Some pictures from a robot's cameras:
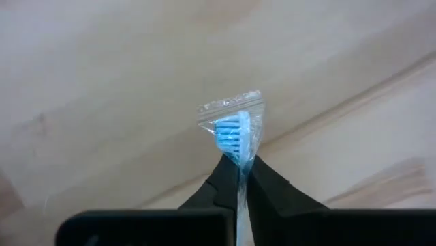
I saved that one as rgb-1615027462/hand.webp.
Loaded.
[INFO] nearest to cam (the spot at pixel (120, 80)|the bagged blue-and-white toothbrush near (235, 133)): the bagged blue-and-white toothbrush near (235, 133)
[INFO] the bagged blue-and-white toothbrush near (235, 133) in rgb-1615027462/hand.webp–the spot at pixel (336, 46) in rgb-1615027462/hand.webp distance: 0.091m
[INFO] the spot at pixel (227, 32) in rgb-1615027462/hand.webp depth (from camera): 0.130m
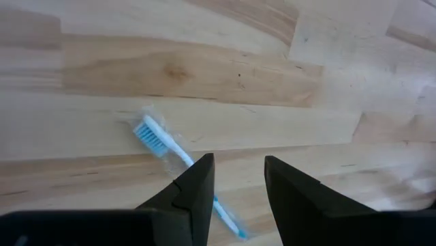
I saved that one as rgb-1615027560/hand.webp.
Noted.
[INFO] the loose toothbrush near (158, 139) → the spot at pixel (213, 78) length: 0.063m
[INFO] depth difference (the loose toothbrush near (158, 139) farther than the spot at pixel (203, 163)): 0.070m
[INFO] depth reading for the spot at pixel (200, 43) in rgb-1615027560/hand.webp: 0.158m
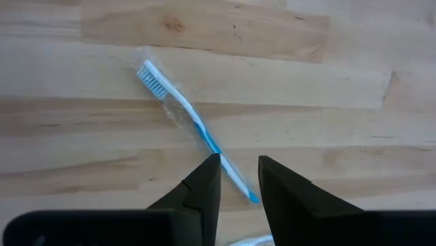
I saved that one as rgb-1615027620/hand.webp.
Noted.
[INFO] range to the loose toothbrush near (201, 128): 0.209m
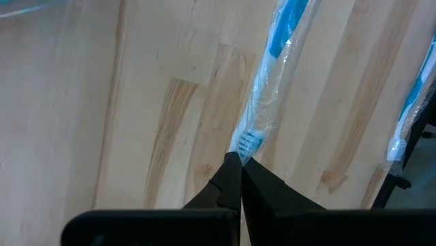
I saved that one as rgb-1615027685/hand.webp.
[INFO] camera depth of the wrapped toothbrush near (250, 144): 0.104m
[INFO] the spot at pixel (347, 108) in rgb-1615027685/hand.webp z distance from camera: 0.271m
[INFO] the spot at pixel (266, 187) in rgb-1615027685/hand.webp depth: 0.072m
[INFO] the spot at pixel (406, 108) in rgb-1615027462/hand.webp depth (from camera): 0.146m
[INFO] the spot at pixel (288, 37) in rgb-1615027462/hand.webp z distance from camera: 0.133m
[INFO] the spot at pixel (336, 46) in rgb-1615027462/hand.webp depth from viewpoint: 0.137m
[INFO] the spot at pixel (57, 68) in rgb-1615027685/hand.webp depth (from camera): 0.222m
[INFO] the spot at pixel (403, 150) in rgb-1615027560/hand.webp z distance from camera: 0.358m
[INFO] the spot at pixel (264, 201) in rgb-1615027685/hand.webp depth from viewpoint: 0.065m
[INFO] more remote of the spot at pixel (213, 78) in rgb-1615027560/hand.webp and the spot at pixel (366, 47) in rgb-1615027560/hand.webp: the spot at pixel (366, 47) in rgb-1615027560/hand.webp
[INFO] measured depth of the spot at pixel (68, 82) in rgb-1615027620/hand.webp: 0.175m
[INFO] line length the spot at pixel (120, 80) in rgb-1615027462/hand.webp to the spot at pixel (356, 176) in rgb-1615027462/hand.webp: 0.163m
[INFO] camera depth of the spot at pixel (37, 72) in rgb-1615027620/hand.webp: 0.169m
